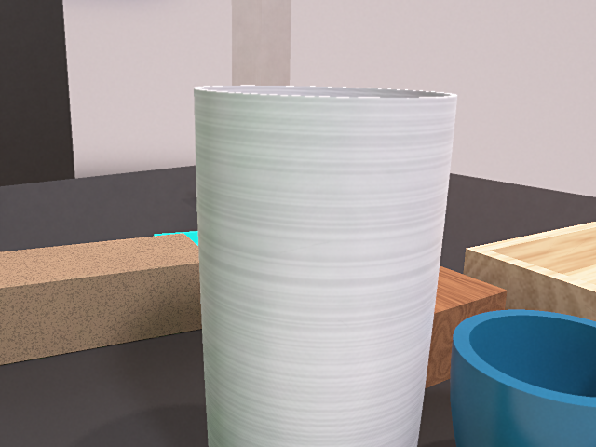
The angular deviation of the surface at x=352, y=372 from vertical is 2 degrees.
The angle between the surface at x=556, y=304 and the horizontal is 90 degrees.
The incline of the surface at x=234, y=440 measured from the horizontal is 88 degrees.
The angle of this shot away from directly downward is 75 degrees.
